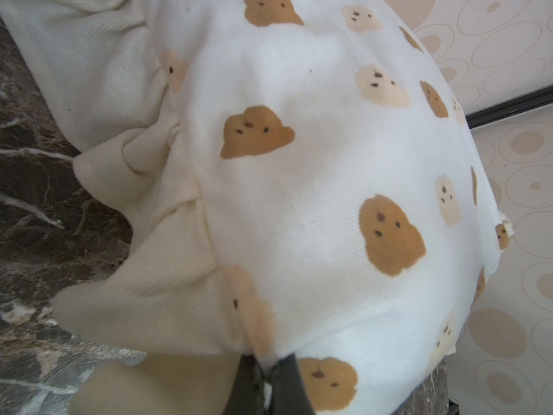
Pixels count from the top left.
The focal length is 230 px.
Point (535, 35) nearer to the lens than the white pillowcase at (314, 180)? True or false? false
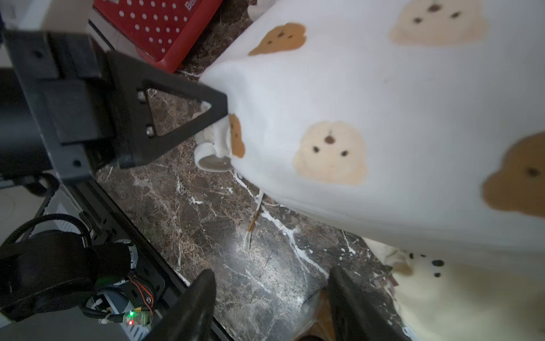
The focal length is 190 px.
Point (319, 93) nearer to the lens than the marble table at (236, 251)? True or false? true
